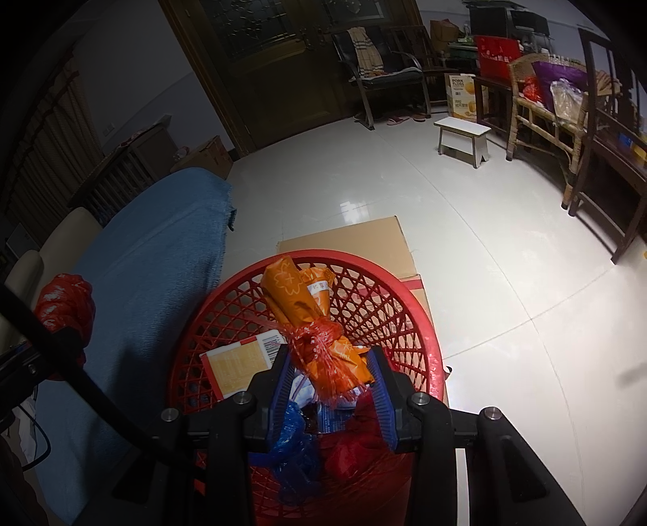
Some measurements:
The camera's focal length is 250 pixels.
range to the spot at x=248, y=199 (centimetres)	163
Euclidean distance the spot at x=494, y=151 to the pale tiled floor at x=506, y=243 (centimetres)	88
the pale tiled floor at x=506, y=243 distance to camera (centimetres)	81
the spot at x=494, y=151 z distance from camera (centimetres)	118
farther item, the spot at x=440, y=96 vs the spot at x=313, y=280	spot at x=440, y=96
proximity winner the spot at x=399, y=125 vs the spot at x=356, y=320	spot at x=356, y=320
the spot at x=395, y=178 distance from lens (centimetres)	125
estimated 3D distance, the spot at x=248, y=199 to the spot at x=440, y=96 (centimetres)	209
